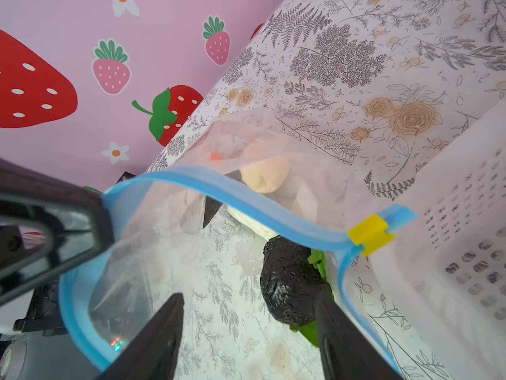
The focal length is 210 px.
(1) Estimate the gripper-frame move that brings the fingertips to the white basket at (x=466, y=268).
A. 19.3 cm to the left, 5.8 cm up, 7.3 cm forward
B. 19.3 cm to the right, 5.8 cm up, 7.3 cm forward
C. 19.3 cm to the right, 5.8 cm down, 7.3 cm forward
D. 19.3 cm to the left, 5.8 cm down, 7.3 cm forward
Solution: C
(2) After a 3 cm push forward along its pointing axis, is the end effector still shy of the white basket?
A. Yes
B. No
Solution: A
